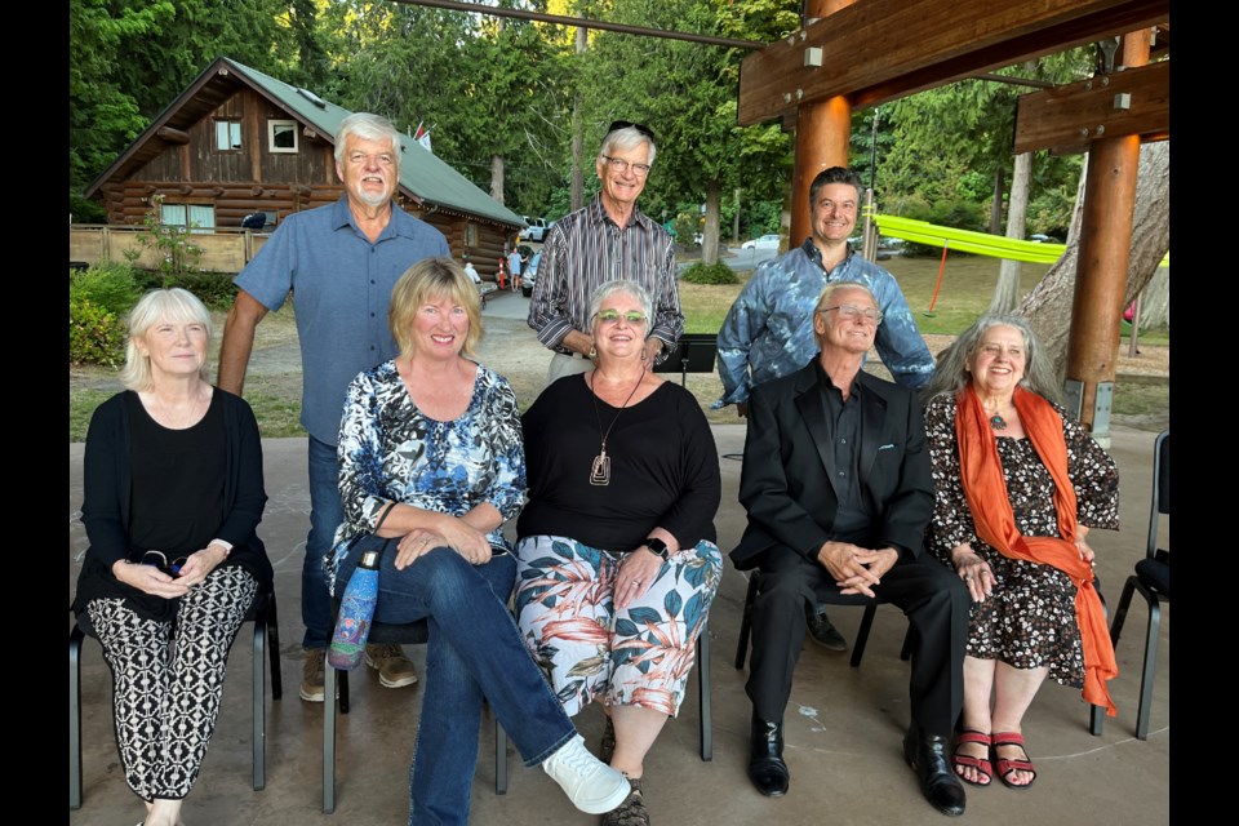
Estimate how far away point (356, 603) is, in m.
2.238
